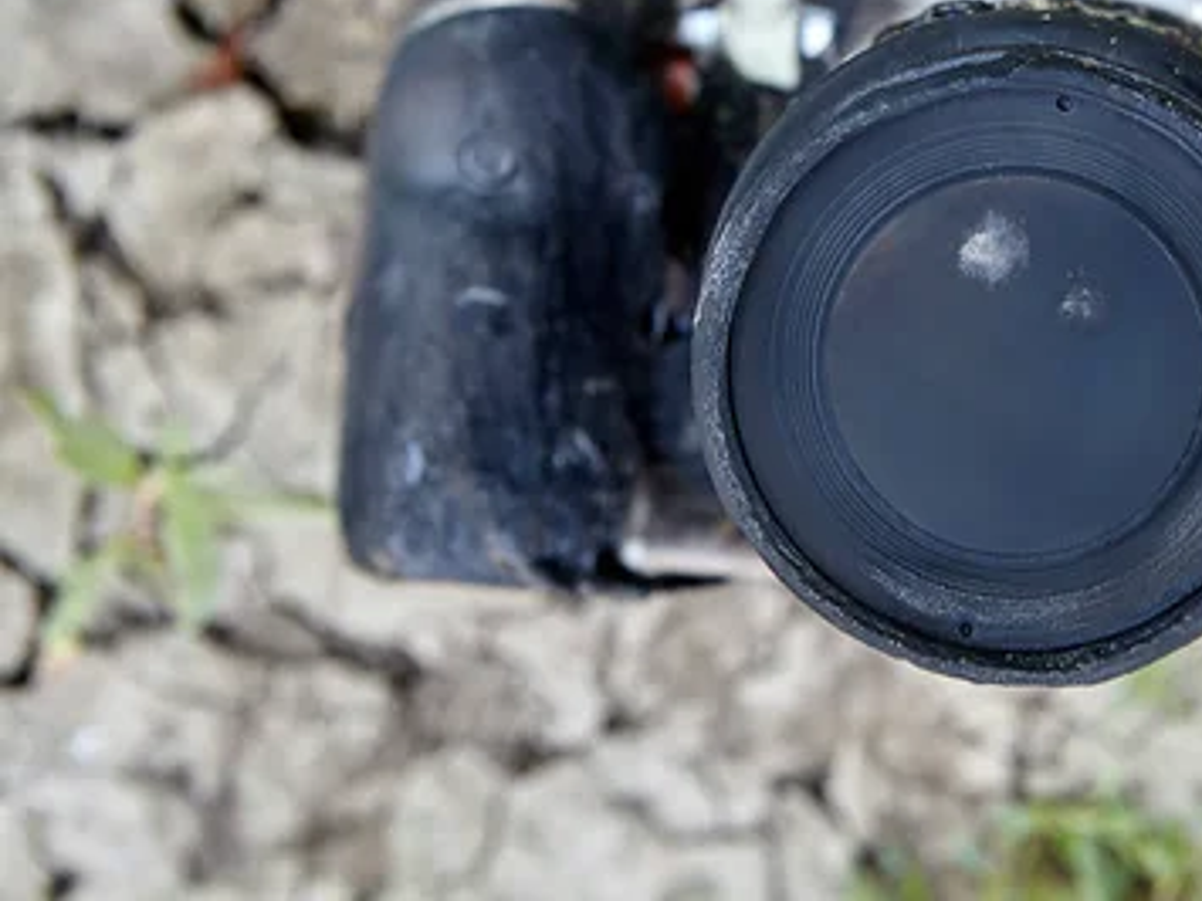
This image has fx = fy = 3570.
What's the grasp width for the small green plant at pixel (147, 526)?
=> Best guess: 1.4 inches.
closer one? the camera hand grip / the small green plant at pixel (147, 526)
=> I'd say the camera hand grip.
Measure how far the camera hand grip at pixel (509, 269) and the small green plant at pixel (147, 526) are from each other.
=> roughly 4.9 inches
